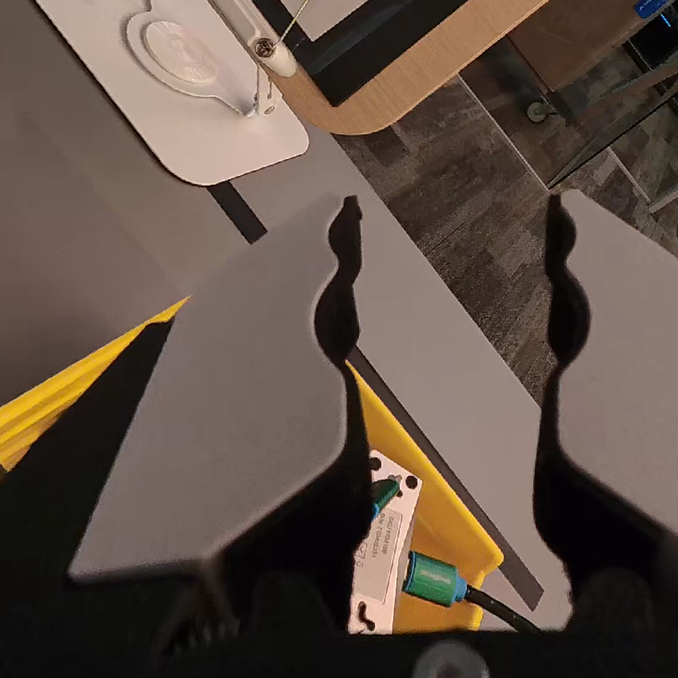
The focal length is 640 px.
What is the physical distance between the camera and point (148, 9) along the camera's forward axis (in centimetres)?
53.9

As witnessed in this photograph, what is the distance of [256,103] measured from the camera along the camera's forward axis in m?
0.528

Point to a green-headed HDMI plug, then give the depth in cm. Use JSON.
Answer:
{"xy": [432, 580], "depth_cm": 33.7}

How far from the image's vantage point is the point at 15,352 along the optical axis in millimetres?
372

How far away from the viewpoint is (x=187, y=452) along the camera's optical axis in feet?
0.267

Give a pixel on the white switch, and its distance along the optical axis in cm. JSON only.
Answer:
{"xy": [387, 555], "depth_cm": 33.1}

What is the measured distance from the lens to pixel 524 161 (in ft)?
9.014

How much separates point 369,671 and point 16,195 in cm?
41.2

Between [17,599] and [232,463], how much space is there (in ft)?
0.070

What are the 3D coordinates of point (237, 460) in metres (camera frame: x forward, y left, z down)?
(0.079, 0.010, 0.013)

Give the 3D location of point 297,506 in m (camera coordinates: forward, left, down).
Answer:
(0.074, 0.003, 0.017)

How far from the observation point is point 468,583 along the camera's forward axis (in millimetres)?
347

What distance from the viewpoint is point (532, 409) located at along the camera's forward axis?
2.056 ft

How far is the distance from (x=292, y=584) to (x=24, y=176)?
41.0 centimetres

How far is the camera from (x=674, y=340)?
0.273 ft
